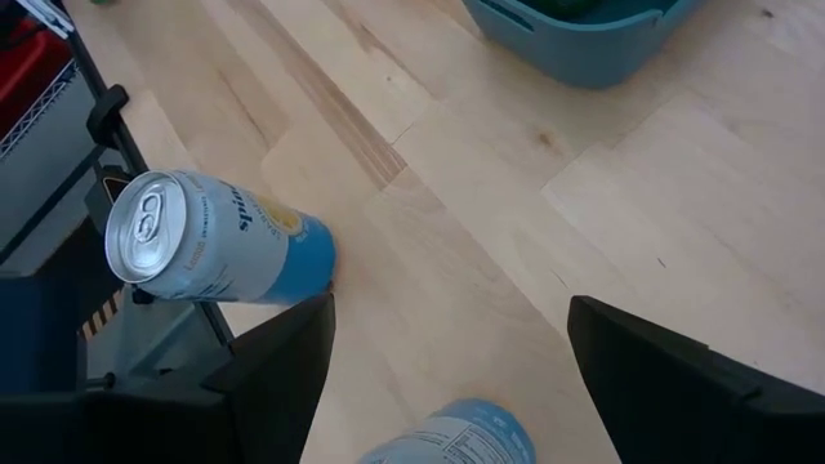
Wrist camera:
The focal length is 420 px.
fingertips—the pale blue can at 451,442 distance? Use cm. Answer in a sentence.
The gap between the jaw tips and the pale blue can at 451,442 is about 7.5 cm.
